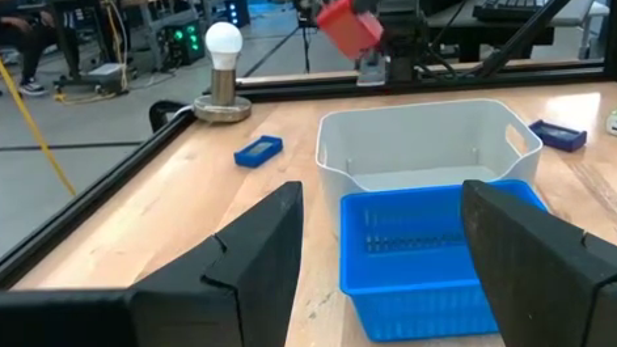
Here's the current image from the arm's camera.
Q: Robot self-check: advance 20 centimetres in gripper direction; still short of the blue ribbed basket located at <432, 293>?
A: nope
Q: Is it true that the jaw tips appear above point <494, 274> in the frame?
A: yep
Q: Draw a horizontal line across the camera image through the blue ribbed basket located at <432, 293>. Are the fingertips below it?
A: nope
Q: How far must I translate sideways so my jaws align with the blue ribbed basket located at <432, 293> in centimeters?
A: right 4.4 centimetres
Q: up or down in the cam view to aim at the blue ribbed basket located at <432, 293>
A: down
